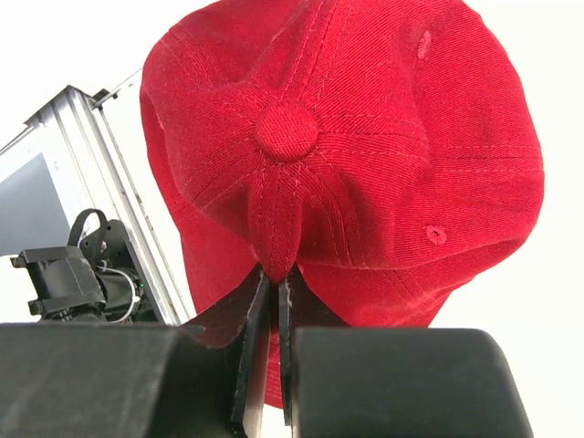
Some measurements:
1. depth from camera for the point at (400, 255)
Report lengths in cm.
12.5 cm
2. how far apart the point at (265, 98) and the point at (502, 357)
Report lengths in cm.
9.3 cm
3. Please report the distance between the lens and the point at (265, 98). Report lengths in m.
0.107 m
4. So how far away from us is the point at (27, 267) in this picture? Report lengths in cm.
31.9 cm
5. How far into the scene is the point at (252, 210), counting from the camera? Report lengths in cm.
11.4 cm
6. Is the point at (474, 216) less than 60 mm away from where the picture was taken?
Nope
